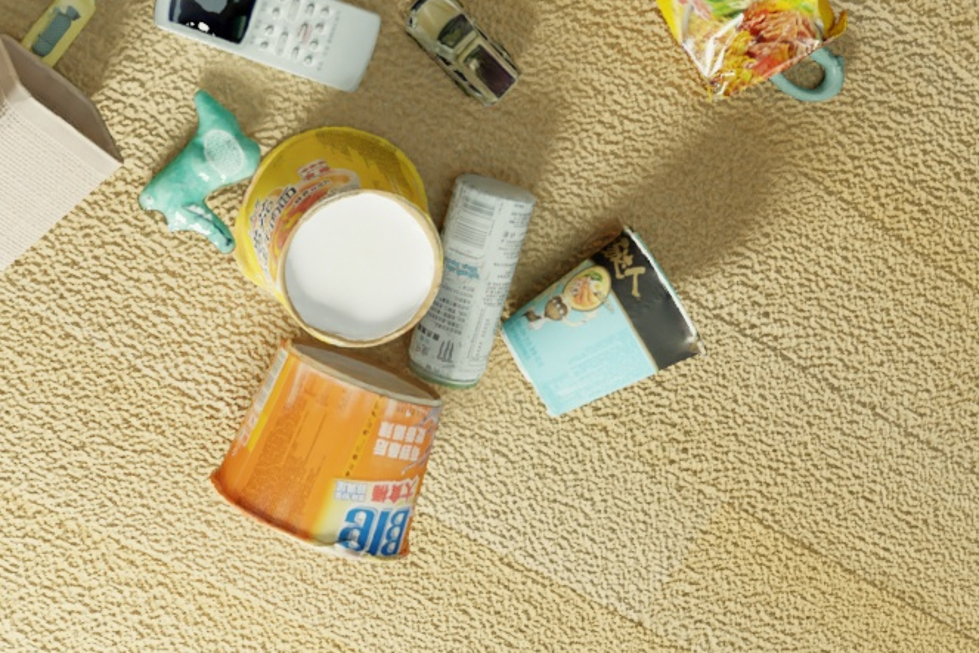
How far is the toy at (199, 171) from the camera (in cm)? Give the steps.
Edges: (234, 115), (170, 231)
Actual size ≈ 9.0 cm
Size in pixels = sqrt((234 - 170)^2 + (231 - 115)^2) = 132 px
Focal length ≈ 1350 px
Distance = focal length * actual size / size in pixels = 1350 * 9.0 / 132 = 92.0 cm
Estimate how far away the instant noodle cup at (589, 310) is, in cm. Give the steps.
Edges: (523, 374), (670, 284)
Actual size ≈ 12.4 cm
Size in pixels = sqrt((670 - 523)^2 + (374 - 284)^2) = 172 px
Distance = focal length * actual size / size in pixels = 1350 * 12.4 / 172 = 97.3 cm
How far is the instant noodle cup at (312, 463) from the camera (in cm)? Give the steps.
Edges: (210, 474), (407, 550)
Actual size ≈ 14.6 cm
Size in pixels = sqrt((407 - 210)^2 + (550 - 474)^2) = 211 px
Distance = focal length * actual size / size in pixels = 1350 * 14.6 / 211 = 93.4 cm
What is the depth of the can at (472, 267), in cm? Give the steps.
Edges: (499, 180), (440, 384)
Actual size ≈ 15.1 cm
Size in pixels = sqrt((499 - 440)^2 + (384 - 180)^2) = 212 px
Distance = focal length * actual size / size in pixels = 1350 * 15.1 / 212 = 96.2 cm
